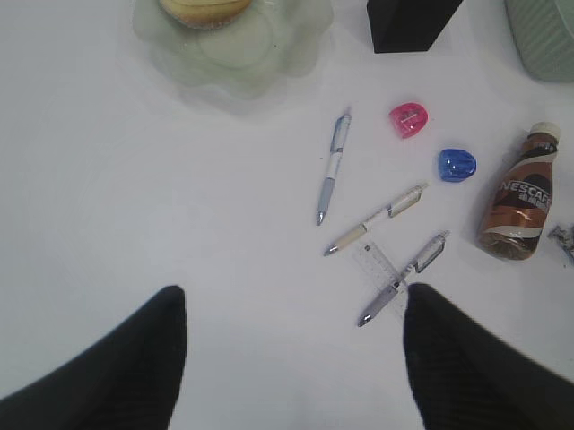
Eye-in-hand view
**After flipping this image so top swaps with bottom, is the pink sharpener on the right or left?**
Right.

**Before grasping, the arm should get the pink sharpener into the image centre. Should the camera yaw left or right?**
Right.

